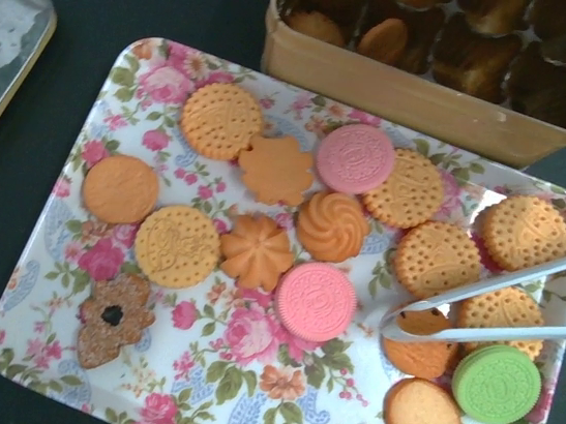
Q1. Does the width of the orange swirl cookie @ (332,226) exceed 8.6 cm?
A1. no

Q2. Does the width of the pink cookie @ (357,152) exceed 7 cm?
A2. no

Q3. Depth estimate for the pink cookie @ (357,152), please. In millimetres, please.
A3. 260

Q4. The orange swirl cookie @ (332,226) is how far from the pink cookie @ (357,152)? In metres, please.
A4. 0.048

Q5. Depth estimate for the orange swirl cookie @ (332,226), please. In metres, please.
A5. 0.251

